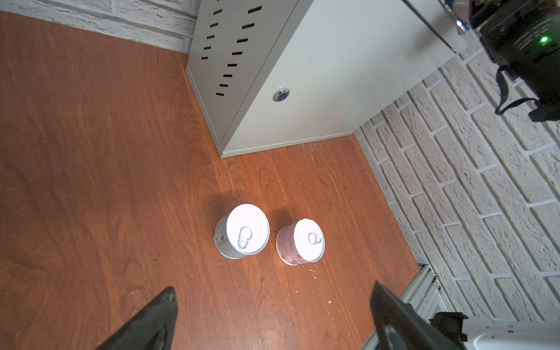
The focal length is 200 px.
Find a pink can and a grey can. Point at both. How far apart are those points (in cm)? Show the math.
Pink can: at (301, 242), depth ≈ 35.9 cm
Grey can: at (242, 232), depth ≈ 30.8 cm
Offset across the image ≈ 10.3 cm
Depth offset = 35.9 - 30.8 = 5.1 cm
Distance = √(offset across the image² + depth offset²) = √(10.3² + 5.1²) = 11.5 cm
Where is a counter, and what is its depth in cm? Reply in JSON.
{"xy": [318, 181], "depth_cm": 54.4}
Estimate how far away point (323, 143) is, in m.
0.623
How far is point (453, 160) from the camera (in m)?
0.588
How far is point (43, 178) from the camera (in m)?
0.254
